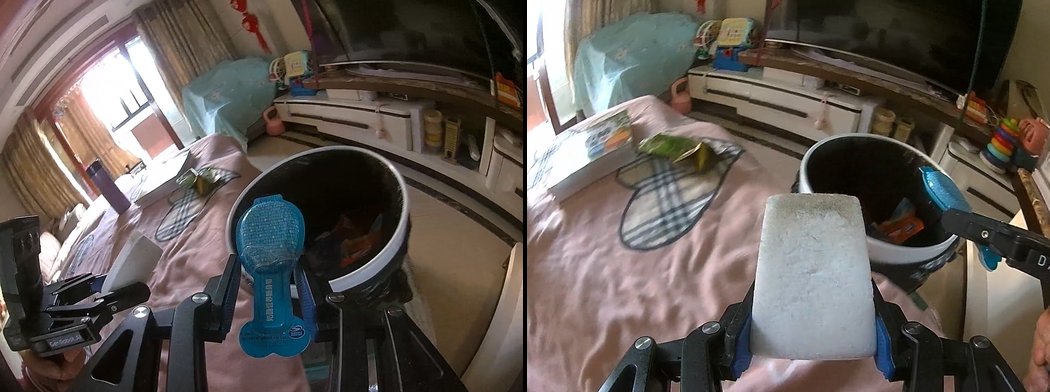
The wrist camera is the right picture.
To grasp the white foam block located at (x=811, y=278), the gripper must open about five centimetres.
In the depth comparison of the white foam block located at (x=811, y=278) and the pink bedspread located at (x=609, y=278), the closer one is the white foam block.
